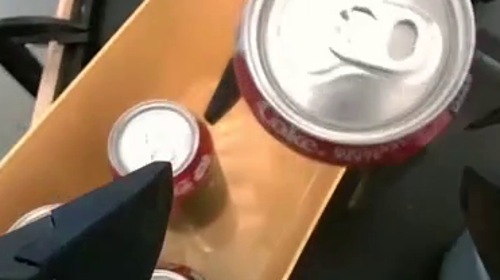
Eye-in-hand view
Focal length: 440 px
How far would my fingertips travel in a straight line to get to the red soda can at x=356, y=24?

About 4.5 centimeters.

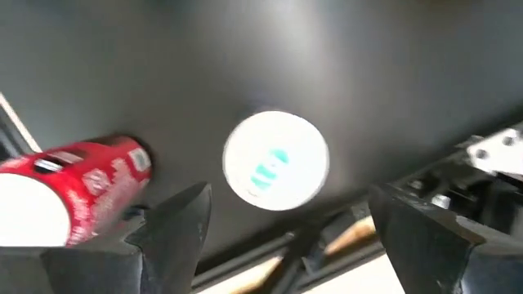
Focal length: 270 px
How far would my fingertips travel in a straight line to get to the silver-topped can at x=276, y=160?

About 7.5 centimeters.

